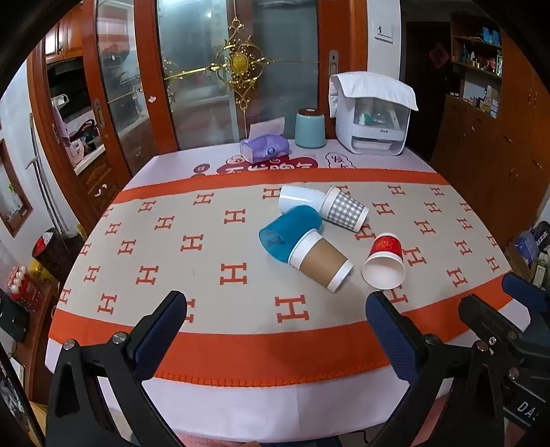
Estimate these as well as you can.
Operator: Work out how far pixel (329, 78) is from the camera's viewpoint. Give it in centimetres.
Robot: 62.5
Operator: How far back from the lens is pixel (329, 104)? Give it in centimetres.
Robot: 67.4
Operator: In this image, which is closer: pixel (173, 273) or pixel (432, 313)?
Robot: pixel (432, 313)
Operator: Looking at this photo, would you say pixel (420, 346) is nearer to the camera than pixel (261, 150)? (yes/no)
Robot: yes
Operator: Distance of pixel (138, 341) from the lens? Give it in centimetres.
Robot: 6.3
